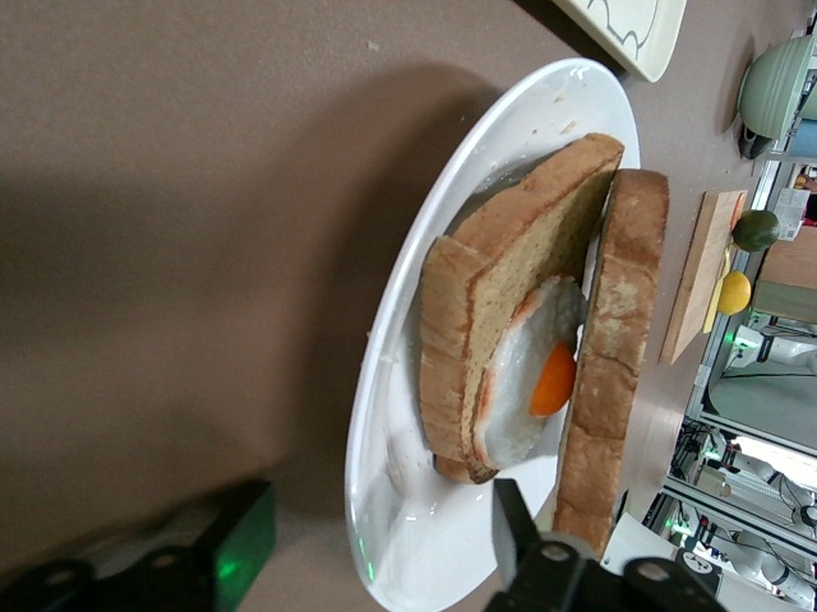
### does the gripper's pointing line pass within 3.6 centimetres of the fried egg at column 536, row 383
no

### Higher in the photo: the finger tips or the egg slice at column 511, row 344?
In the photo, the egg slice at column 511, row 344 appears higher than the finger tips.

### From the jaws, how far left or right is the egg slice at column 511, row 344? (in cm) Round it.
Roughly 4 centimetres right.

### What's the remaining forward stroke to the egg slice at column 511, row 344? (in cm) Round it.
Around 1 centimetre forward.

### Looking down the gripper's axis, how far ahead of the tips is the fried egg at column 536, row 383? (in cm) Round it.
Approx. 3 centimetres.

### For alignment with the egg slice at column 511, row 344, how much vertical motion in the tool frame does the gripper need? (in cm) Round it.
Target offset 5 centimetres up.

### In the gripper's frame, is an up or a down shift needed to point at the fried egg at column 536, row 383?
It's up in the gripper's frame.

